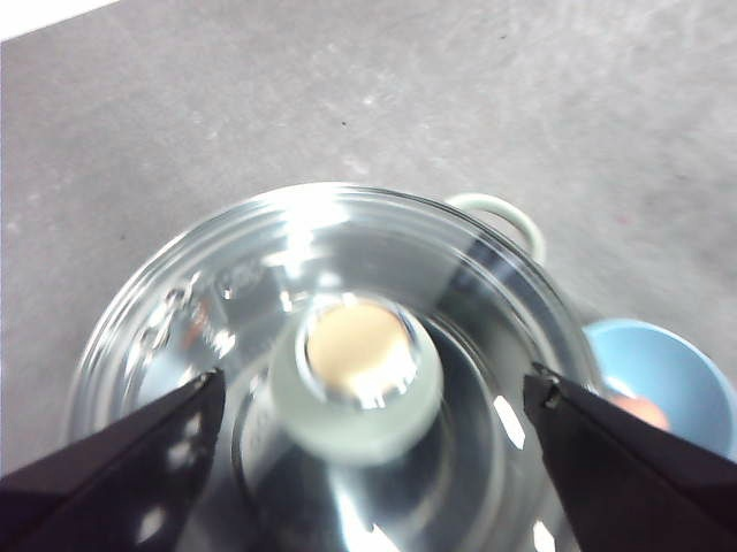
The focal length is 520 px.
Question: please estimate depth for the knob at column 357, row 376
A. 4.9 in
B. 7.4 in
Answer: B.

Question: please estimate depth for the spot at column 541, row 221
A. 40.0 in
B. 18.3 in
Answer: B.

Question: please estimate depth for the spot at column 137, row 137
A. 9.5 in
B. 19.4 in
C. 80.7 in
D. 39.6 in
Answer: B.

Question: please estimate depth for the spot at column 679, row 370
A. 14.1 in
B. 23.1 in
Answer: A.

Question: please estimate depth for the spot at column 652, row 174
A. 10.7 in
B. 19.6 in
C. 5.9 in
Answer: B.

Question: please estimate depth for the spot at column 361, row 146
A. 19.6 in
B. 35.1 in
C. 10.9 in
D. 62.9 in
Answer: A.

